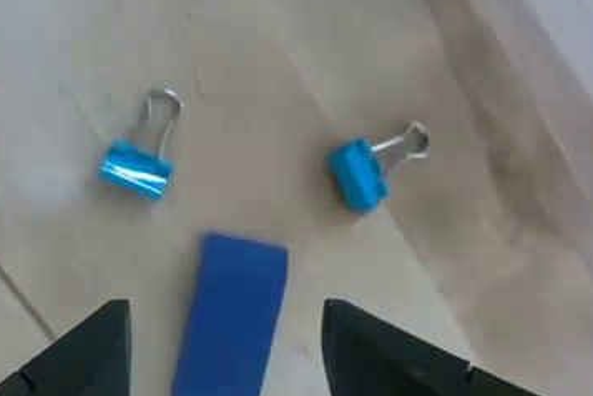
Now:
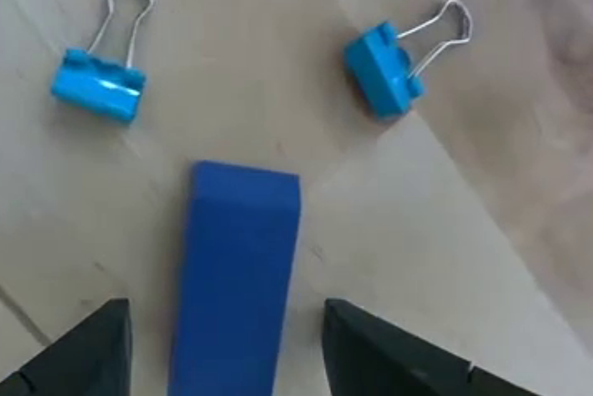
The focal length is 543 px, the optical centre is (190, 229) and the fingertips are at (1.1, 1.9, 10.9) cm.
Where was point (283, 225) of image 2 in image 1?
[272, 286]
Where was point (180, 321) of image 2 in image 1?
[184, 357]
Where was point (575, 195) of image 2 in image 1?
[504, 277]
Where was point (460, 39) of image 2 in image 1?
[420, 153]
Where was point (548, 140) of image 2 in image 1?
[485, 234]
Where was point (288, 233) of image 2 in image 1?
[276, 292]
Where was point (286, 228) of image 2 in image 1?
[275, 288]
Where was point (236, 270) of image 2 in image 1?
[233, 324]
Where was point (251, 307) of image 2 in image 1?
[242, 352]
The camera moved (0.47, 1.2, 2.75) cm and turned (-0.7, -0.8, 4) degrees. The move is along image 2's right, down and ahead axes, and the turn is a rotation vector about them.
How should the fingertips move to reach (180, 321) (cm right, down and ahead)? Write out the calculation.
Same point in image 1: (184, 357)
Lens distortion: small
Without the rotation = (184, 357) rotated by (0.7, 0.8, -4) degrees = (200, 350)
Shift in y = 350 − 321 = 29 px
Pixels from centre = 350 − 229 = 121 px
Depth = (focal length × move down − pixels from centre × move ahead) / shift = (543 × 1.2 − 121 × 2.75) / 29 = (651.6 − 332.75) / 29 = 318.85 / 29 = 11.0 cm
Right of the camera = (x − centre x) × depth / focal length = (180 − 190) × 11.0 / 543 = -0.2 cm
Down from the camera = (y − centre y) × depth / focal length = (321 − 229) × 11.0 / 543 = 1.9 cm
From the fingertips = (right, down, depth) − fingertips = (-0.2, 1.9, 11.0) − (1.1, 1.9, 10.9) = (-1.3, 0.0, 0.1) cm
If I closed now, would that point be between the fingertips? yes
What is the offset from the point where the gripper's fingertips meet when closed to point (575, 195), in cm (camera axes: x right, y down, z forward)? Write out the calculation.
Same point in image 1: (504, 277)
Lens distortion: small
Without the rotation = (504, 277) rotated by (0.7, 0.8, -4) degrees = (516, 248)
Shift in x = 516 − 575 = -59 px
Pixels from centre = 516 − 190 = 326 px
Depth = (focal length × move right − pixels from centre × move ahead) / shift = (543 × 0.47 − 326 × 2.75) / (-59) = (255.21 − 896.5) / (-59) = -641.29 / (-59) = 10.9 cm
Right of the camera = (x − centre x) × depth / focal length = (575 − 190) × 10.9 / 543 = 7.7 cm
Down from the camera = (y − centre y) × depth / focal length = (195 − 229) × 10.9 / 543 = -0.7 cm
From the fingertips = (right, down, depth) − fingertips = (7.7, -0.7, 10.9) − (1.1, 1.9, 10.9) = (6.6, -2.6, 0.0) cm
If I closed now, would that point be between the fingertips? no
